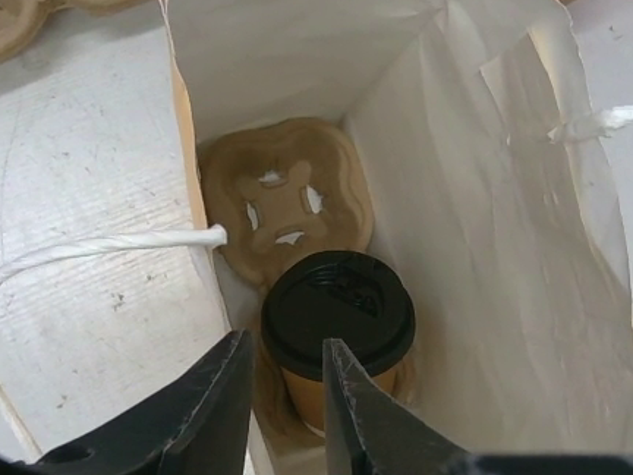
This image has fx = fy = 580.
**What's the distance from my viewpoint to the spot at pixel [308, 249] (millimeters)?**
Roughly 404 mm.

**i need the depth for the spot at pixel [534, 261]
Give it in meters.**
I'd estimate 0.228 m.

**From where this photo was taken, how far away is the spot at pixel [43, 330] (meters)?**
0.386 m or so.

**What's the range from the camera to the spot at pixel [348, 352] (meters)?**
It's 0.124 m away.

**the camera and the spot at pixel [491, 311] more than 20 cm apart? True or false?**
True

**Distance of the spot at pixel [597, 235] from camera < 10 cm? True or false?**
False

